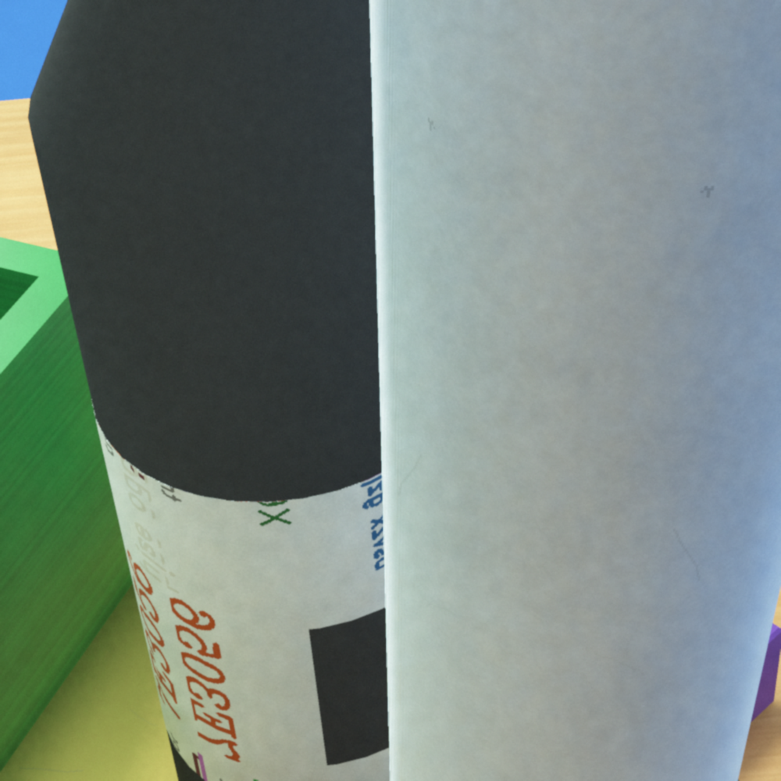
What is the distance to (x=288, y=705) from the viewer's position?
0.441 meters

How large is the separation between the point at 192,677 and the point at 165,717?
0.139 feet

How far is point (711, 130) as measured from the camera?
0.173 meters

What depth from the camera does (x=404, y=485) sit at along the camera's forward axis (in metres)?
0.233

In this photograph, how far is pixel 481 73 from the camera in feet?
0.575

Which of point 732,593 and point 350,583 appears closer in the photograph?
point 732,593

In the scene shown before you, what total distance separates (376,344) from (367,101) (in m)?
0.054

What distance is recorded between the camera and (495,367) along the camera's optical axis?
0.202m

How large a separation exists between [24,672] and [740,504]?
1.173ft

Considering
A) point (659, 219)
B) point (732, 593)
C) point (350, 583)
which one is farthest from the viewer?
point (350, 583)

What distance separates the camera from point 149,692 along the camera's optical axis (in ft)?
1.818

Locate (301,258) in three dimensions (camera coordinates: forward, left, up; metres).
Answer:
(0.352, 0.017, 0.026)

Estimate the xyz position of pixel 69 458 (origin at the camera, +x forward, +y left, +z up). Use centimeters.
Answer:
(53.0, 9.4, -2.0)

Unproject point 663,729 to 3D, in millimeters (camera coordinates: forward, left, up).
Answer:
(247, -37, -46)

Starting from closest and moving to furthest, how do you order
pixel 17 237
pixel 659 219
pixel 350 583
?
pixel 659 219 < pixel 350 583 < pixel 17 237

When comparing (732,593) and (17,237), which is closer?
(732,593)

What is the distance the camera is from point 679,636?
0.233m

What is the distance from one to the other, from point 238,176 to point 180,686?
0.165 meters

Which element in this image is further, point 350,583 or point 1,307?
point 1,307

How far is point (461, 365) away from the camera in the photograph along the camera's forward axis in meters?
0.204

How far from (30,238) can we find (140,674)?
239mm

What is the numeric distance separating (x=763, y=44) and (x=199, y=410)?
22.6 cm

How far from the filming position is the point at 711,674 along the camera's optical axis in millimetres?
242
